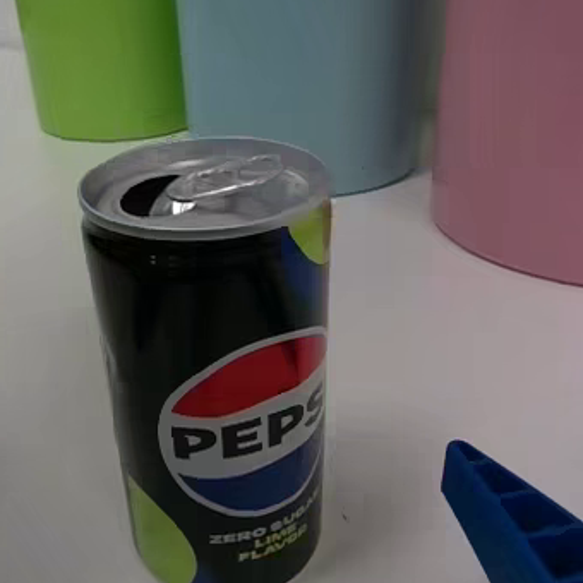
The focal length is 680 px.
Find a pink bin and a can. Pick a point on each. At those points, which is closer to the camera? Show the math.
Pink bin: at (523, 153), depth ≈ 27.7 cm
Can: at (211, 294), depth ≈ 12.3 cm
Comparison: 12.3 < 27.7
Answer: can
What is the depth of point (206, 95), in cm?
39.7
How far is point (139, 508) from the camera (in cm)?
16.2
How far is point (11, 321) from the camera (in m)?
0.298
